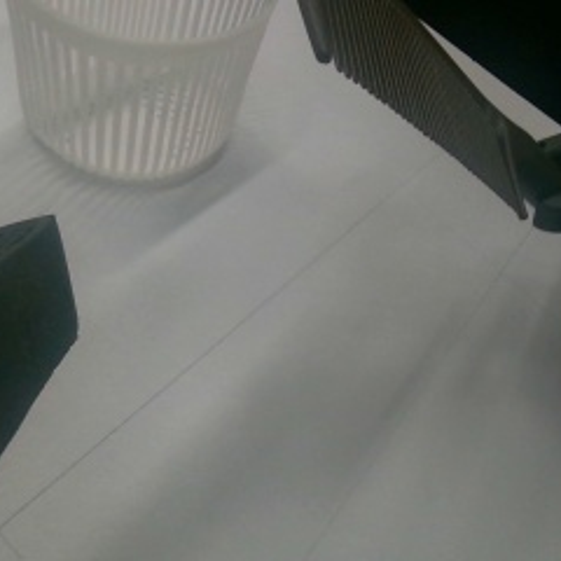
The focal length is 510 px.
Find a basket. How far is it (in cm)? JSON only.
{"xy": [136, 80], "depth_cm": 21.9}
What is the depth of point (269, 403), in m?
0.24
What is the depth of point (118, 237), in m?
0.26
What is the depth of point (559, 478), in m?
0.27
